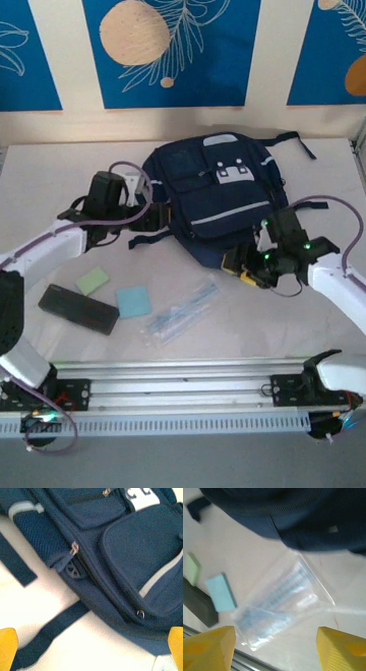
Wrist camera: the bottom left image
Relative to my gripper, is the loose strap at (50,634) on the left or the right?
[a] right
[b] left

[b]

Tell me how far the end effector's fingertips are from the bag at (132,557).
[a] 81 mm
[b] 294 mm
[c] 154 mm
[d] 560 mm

[c]

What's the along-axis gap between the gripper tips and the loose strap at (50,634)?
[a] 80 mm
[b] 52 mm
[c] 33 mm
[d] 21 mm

[a]

